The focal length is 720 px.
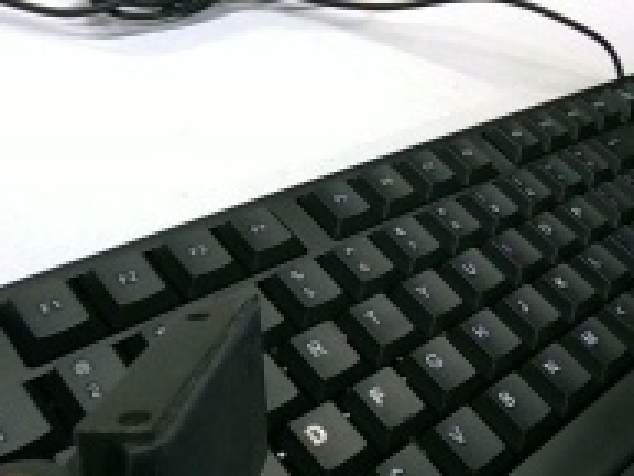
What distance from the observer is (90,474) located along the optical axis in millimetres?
71

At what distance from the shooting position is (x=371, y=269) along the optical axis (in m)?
0.196

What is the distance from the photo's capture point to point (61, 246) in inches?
8.44

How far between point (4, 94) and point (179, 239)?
10.8 centimetres

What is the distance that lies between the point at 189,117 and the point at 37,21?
7.6 centimetres

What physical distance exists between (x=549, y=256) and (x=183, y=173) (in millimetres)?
122

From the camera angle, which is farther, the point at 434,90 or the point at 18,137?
the point at 434,90

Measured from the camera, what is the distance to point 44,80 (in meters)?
0.270

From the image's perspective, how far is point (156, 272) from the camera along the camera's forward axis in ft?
0.599

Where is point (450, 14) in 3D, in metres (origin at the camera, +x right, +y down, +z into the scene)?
(0.071, -0.117, 0.379)

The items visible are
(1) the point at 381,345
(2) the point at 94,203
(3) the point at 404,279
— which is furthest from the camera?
(2) the point at 94,203

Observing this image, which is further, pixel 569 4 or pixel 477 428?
pixel 569 4

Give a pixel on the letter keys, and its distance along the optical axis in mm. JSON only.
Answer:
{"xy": [467, 325], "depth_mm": 189}

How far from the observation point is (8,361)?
162mm

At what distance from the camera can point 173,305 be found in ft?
0.596

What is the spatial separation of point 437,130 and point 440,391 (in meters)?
0.149

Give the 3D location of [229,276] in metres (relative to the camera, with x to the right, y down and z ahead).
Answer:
(-0.022, 0.010, 0.190)

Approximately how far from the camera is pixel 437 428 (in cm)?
16.4
